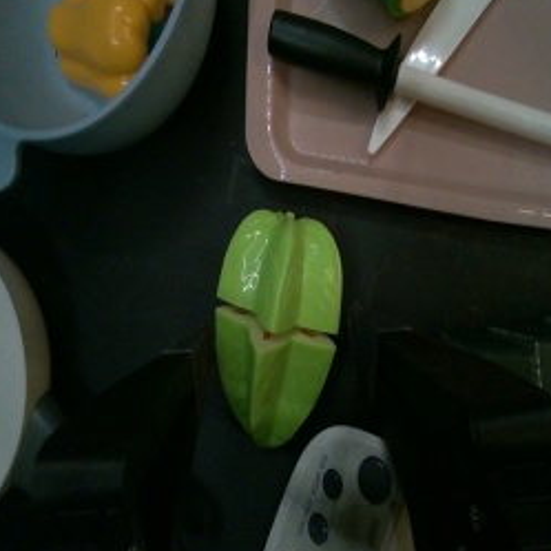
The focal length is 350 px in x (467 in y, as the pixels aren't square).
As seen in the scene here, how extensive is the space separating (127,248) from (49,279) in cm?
4.6

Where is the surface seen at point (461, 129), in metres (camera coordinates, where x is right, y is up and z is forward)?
(0.078, 0.046, 0.145)

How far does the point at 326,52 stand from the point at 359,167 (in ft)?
0.124

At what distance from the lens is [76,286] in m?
0.178

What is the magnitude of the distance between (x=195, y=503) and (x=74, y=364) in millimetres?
82

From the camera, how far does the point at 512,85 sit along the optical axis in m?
0.141

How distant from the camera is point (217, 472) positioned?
0.167 meters

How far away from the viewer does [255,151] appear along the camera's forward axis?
5.95 inches

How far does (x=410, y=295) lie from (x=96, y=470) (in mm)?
127

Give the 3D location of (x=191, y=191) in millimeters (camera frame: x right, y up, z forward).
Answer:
(-41, 31, 168)

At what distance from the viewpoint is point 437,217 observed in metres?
0.149

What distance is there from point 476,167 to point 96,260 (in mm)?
181

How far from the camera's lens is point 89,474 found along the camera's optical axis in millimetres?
68

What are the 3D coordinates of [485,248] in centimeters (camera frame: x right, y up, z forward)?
(8.9, 0.8, 14.6)

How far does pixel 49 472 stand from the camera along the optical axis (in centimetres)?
6.8

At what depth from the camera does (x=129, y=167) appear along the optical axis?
0.569ft

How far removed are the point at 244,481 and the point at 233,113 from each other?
0.131 metres

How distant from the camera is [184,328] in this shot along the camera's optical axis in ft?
0.553
